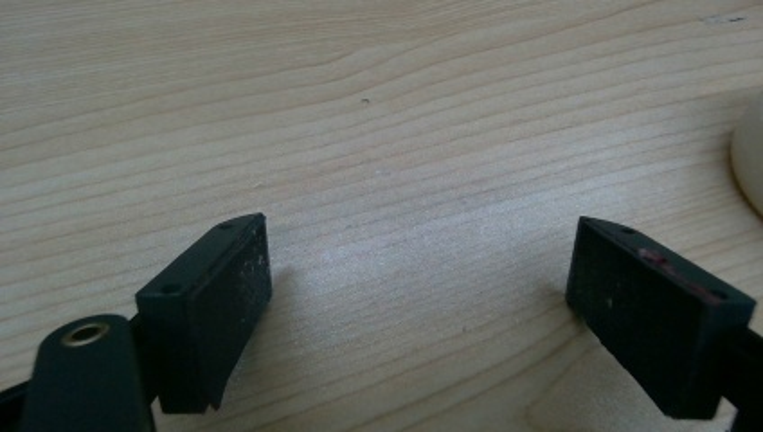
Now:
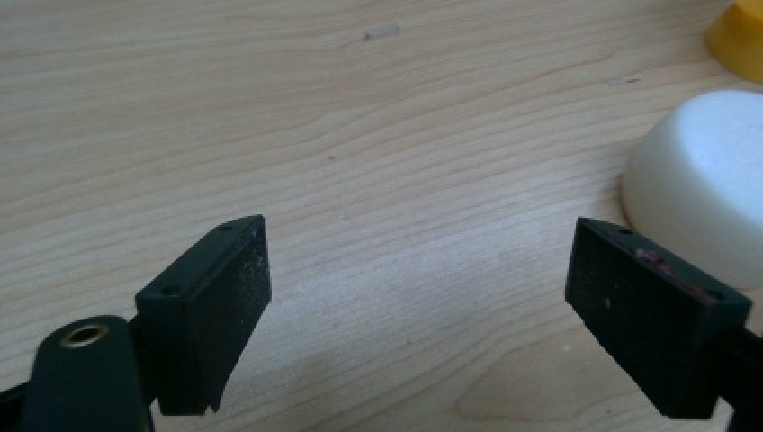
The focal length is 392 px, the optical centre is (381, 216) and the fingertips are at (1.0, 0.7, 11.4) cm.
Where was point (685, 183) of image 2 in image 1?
out of view
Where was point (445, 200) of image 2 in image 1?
[506, 156]
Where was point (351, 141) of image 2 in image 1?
[390, 82]
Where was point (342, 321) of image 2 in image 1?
[381, 299]
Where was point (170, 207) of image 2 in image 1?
[171, 153]
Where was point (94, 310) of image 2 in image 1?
[78, 273]
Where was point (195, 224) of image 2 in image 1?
[200, 174]
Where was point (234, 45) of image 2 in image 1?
out of view
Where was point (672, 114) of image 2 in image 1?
out of view
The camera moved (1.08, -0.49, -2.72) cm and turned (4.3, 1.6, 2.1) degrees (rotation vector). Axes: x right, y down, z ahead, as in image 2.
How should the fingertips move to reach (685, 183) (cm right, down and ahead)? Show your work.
In image 1: out of view, so can't triangulate
Depth by eye ≈ 11.8 cm
Right of the camera = (x - centre x) * depth / focal length = (685 - 381) * 11.8 / 392 = 9.2 cm
Down from the camera = (y - centre y) * depth / focal length = (183 - 216) * 11.8 / 392 = -1.0 cm
Offset = (right, down, depth) - fingertips = (9.2, -1.0, 11.8) - (1.0, 0.7, 11.4) = (8.2, -1.7, 0.4) cm
Between the fingers? no
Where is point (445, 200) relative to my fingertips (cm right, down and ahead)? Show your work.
In image 1: (506, 156)
Lens distortion: small
Without the rotation = (506, 156) rotated by (-4.3, -1.6, -2.1) degrees = (491, 182)
Disparity in x = 491 - 445 = 46 px
Pixels from centre = 491 - 381 = 110 px
Depth = (focal length * move right - pixels from centre * move ahead) / disparity = (392 * 1.08 - 110 * (-2.72)) / 46 = (423.36 - (-299.2)) / 46 = 722.56 / 46 = 15.7 cm
Right of the camera = (x - centre x) * depth / focal length = (445 - 381) * 15.7 / 392 = 2.6 cm
Down from the camera = (y - centre y) * depth / focal length = (200 - 216) * 15.7 / 392 = -0.6 cm
Offset = (right, down, depth) - fingertips = (2.6, -0.6, 15.7) - (1.0, 0.7, 11.4) = (1.6, -1.3, 4.3) cm
Between the fingers? no
